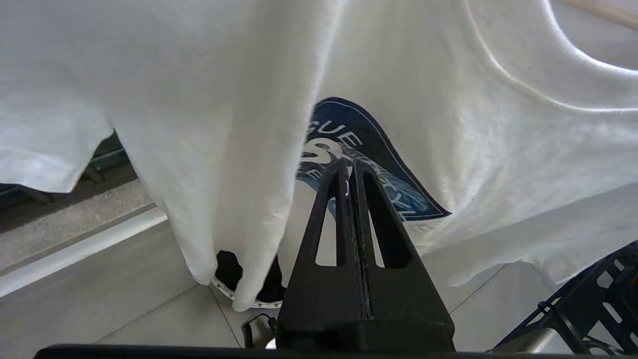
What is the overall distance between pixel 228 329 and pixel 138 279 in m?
0.344

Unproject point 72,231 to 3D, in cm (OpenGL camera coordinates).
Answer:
(-66.7, -12.7, -86.1)

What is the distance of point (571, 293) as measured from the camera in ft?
1.464

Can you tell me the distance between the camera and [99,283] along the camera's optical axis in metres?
1.047

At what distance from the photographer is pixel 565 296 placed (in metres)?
0.443

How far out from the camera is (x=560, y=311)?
43.5 centimetres

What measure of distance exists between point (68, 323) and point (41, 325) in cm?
6.9

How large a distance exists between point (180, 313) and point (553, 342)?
102.1 cm

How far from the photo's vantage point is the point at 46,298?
1000mm

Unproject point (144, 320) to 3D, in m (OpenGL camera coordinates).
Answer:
(-0.564, -0.438, -1.030)

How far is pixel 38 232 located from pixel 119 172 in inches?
10.09

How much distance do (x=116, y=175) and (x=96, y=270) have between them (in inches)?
16.44

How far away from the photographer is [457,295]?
1177 mm

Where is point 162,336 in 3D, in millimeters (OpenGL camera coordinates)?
(-503, -485, -1023)

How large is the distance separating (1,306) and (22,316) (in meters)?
0.068

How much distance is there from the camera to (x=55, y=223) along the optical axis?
856mm

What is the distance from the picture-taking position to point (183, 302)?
107.3 cm

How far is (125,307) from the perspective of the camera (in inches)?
40.72
